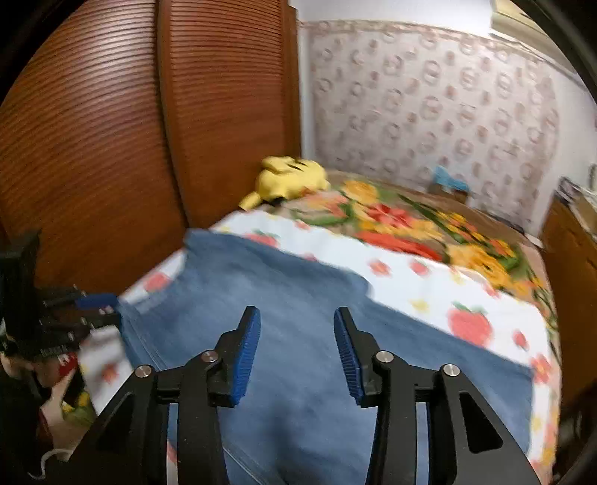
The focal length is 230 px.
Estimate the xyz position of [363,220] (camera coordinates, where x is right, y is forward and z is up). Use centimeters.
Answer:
(29.9, 99.7, 15.6)

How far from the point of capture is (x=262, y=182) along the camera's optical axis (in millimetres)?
1049

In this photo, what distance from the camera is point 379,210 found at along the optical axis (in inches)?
42.24

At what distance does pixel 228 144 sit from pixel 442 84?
5.291ft

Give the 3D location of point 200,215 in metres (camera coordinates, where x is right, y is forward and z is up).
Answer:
(-0.396, 0.925, 0.169)

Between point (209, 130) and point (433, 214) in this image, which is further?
point (433, 214)

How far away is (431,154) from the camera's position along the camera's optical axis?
1536 mm

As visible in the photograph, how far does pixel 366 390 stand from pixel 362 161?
2.112 meters

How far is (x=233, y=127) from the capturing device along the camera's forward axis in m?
0.887

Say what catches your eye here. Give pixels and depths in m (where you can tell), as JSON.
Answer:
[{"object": "plush toy", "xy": [291, 179], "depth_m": 1.053}, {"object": "jeans", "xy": [299, 317]}, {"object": "floral bedspread", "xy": [429, 228], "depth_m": 0.965}]

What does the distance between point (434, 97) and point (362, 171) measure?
950 millimetres

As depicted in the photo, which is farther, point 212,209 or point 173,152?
point 212,209

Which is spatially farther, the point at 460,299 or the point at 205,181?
the point at 205,181

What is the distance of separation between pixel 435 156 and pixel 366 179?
80.3cm

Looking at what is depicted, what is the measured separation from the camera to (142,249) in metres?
0.756

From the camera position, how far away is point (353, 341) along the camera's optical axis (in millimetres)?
87

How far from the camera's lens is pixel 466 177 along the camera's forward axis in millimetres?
1450

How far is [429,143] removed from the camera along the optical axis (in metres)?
1.497
